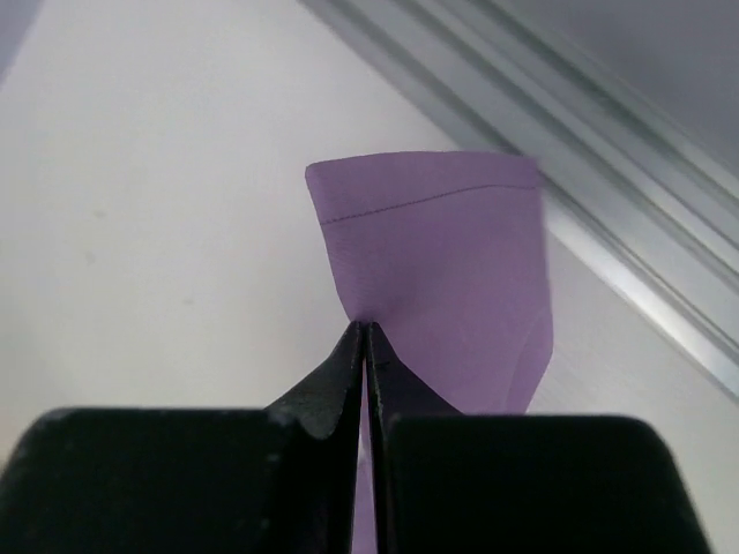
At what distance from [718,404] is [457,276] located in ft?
0.578

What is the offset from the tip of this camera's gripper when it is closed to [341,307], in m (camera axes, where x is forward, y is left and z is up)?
(0.193, 0.020, -0.006)

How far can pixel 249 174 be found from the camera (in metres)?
0.365

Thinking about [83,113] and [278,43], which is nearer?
[278,43]

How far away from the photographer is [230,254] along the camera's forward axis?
37.6 cm

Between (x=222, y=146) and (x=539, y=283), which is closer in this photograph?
(x=539, y=283)

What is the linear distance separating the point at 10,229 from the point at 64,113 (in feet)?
0.474

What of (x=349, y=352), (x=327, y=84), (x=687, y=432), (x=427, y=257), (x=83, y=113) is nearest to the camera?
(x=349, y=352)

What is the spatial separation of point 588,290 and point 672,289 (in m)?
0.048

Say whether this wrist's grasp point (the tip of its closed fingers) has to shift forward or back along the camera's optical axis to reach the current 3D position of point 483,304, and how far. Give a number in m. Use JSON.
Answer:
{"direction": "forward", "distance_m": 0.102}

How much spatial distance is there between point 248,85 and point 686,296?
0.345 metres

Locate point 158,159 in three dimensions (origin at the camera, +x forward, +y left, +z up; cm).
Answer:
(39.9, 18.9, 10.4)

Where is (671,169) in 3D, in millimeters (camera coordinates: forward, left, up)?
(278, -187, 67)

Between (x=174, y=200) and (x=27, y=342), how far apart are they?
25.6 cm

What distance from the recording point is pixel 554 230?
0.288 meters

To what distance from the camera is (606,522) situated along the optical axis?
2.9cm

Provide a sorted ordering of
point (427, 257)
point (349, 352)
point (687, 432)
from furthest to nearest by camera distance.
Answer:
point (687, 432), point (427, 257), point (349, 352)

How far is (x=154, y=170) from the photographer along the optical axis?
1.319ft

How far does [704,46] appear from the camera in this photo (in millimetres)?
237

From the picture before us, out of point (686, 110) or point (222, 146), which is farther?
point (222, 146)

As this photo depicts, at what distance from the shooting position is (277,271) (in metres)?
0.359

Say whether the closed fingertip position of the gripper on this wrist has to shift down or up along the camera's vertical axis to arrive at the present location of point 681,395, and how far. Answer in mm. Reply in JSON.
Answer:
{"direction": "down", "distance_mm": 53}

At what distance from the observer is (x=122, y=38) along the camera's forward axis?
0.409 meters

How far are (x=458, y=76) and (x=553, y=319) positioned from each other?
6.91 inches

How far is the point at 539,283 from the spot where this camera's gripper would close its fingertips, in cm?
17.2

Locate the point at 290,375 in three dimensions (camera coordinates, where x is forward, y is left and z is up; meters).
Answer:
(0.361, 0.064, -0.079)

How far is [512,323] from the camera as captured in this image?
0.886 ft
